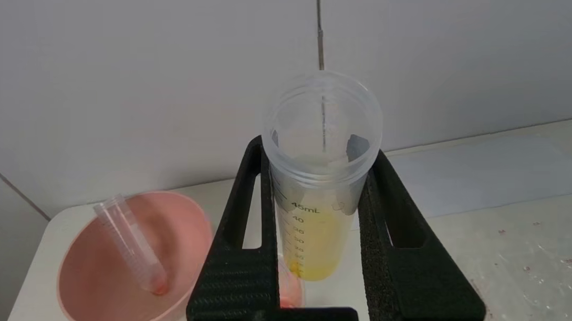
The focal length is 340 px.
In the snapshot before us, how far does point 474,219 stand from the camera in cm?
39.6

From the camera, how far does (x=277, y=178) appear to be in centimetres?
10.6

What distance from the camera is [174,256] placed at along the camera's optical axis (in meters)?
0.398

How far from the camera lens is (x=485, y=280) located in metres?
0.347

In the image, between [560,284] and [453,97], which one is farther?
[453,97]

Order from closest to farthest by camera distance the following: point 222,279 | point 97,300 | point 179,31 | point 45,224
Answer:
point 222,279, point 179,31, point 97,300, point 45,224

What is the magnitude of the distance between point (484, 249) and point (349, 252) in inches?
5.73

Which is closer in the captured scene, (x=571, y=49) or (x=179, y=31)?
(x=179, y=31)

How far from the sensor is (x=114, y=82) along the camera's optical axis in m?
0.345

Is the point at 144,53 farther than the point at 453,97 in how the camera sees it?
No

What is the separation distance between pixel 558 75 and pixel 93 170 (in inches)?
23.73

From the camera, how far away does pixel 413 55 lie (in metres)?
0.374

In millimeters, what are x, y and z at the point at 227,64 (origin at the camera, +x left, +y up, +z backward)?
(61, 99, -350)

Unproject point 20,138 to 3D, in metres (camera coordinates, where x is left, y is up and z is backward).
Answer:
(0.298, 0.024, -0.376)

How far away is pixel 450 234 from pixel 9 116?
0.499m

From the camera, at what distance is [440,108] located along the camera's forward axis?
1.438 ft

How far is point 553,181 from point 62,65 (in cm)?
56.9

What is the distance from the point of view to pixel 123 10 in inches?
11.72

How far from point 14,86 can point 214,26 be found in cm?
20.8

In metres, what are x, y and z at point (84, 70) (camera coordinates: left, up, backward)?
(0.199, 0.090, -0.331)

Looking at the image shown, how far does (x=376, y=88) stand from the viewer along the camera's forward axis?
40.2cm

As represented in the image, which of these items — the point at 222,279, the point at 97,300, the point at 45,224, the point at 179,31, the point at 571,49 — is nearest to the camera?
the point at 222,279

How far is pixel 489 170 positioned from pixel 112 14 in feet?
1.526
